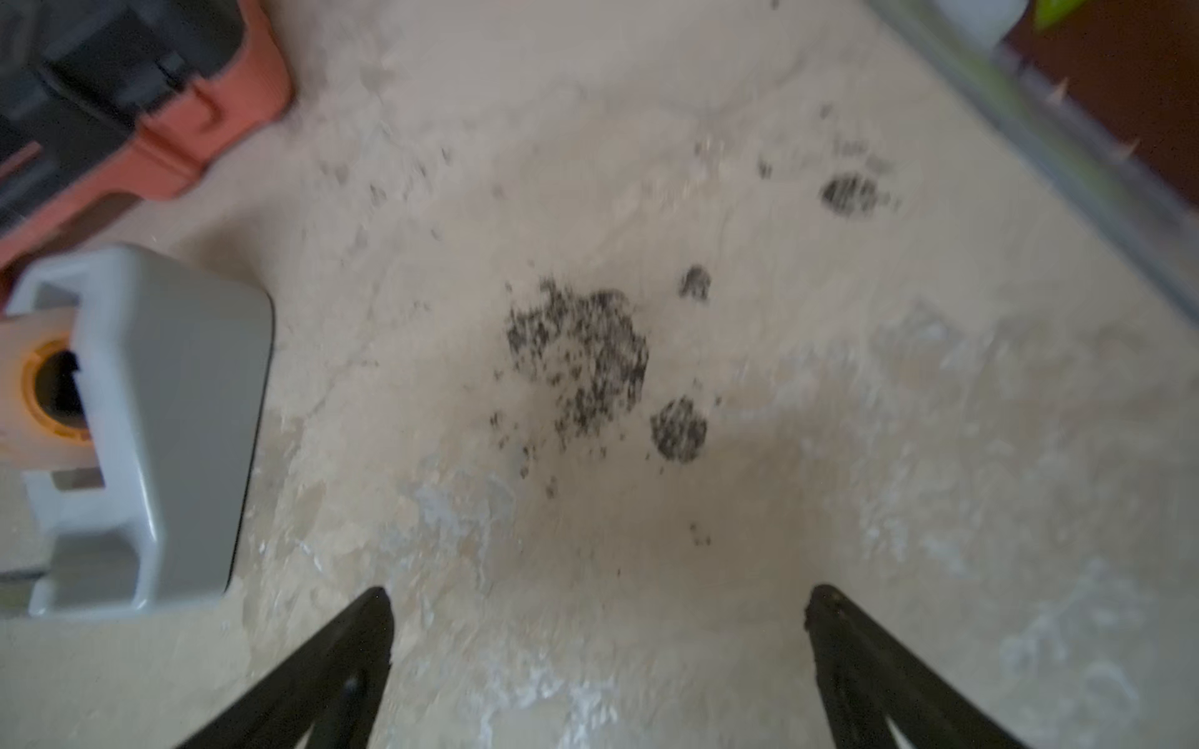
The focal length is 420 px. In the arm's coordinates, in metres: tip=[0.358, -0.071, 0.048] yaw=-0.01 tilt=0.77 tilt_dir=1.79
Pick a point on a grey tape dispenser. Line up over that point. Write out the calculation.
Grey tape dispenser: pixel (143, 429)
Where the gripper would land: (622, 583)
Error right in the image ≈ -0.149 m
Error up in the image ≈ 0.042 m
Image right, in the arm's axes = (cos(yaw), sin(yaw)) = (cos(-0.01), sin(-0.01)) = (1.000, -0.010)
Image up, in the arm's axes = (-sin(yaw), cos(yaw)) = (0.010, 1.000)
Move = error right × image right + error up × image up = -0.149 × (1.000, -0.010) + 0.042 × (0.010, 1.000) = (-0.149, 0.043) m
Goal = tip + move = (0.358, -0.071) + (-0.149, 0.043) = (0.209, -0.028) m
Distance to move = √((-0.149)² + 0.043²) = 0.155 m
Lined up to begin with (within 0.02 m)? 0.155 ≥ 0.02, so no
